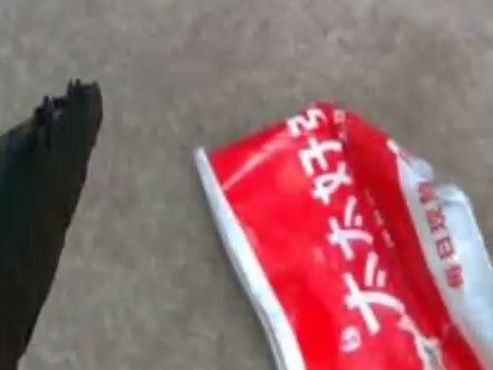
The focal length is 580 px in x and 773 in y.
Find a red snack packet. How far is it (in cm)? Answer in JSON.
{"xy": [358, 256], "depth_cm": 24.3}
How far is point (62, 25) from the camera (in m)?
0.245
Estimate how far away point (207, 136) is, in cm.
25.4
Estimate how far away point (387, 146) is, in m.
0.232
